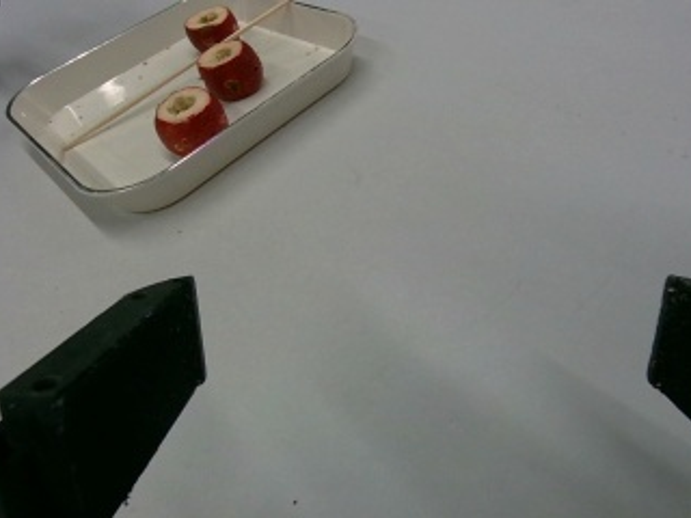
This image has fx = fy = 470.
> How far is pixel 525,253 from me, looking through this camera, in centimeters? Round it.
~14 cm
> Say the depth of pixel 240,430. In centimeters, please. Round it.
~13 cm
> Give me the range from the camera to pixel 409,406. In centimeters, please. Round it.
~12 cm
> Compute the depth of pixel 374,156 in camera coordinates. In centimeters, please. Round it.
~19 cm
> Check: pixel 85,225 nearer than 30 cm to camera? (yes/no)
yes
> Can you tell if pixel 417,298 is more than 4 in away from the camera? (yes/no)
yes
